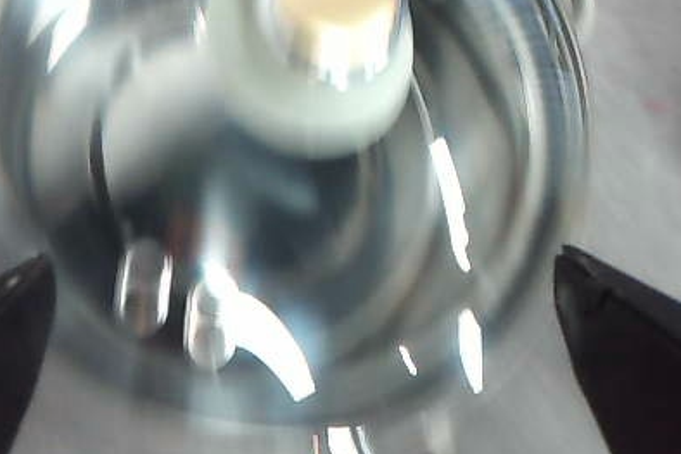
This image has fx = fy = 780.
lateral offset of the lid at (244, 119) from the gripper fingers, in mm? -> left: 20mm
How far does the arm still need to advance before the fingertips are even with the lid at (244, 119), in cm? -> ~12.7cm
